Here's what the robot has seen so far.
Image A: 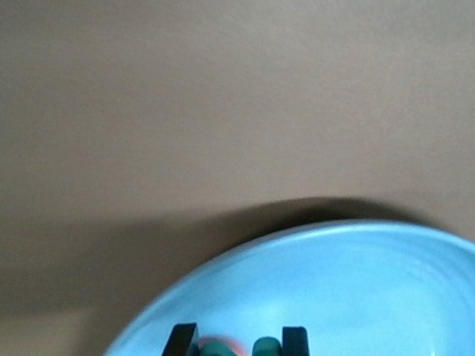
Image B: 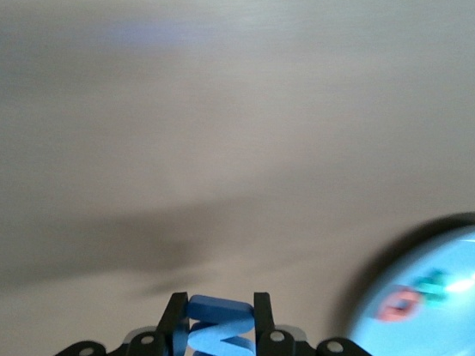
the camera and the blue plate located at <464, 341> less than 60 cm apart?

Yes.

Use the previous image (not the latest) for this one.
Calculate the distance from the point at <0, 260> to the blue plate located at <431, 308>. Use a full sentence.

A string stretched from the point at <0, 260> to the blue plate located at <431, 308> would measure 16.8 cm.

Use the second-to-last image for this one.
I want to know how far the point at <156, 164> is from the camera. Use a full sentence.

The estimated depth of the point at <156, 164> from the camera is 17.6 cm.

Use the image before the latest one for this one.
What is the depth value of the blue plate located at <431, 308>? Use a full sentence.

In camera coordinates, the blue plate located at <431, 308> has a depth of 21.5 cm.

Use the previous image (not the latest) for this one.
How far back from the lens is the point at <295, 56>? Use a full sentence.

The depth of the point at <295, 56> is 16.7 cm.

